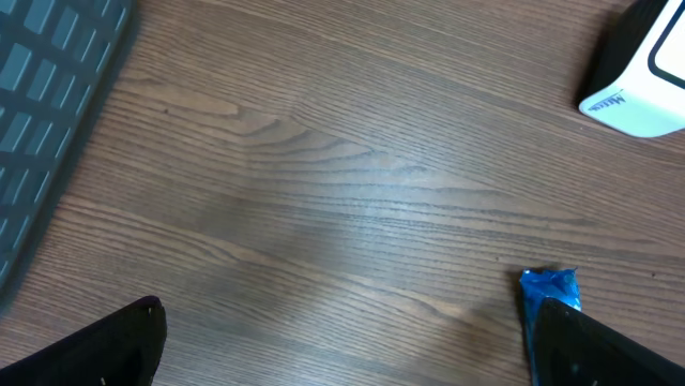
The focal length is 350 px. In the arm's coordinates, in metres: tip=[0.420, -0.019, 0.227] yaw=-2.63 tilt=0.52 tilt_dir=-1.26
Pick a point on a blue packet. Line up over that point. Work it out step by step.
Blue packet: at (552, 283)
Spot straight below the gripper: (312, 243)
Error right in the image ≈ 0.231 m
Error up in the image ≈ -0.038 m
Image right, in the arm's axes = (cos(yaw), sin(yaw)) = (cos(-2.63), sin(-2.63)) = (-0.872, -0.490)
Image up, in the arm's axes = (-sin(yaw), cos(yaw)) = (0.490, -0.872)
Move = error right × image right + error up × image up = 0.231 × (-0.872, -0.490) + (-0.038) × (0.490, -0.872) = (-0.220, -0.080) m
Target = tip + move = (0.420, -0.019) + (-0.220, -0.080) = (0.200, -0.099) m
Length of the move = √((-0.220)² + (-0.080)²) = 0.234 m
Lined up before moving (within 0.02 m)? 0.234 ≥ 0.02, so no
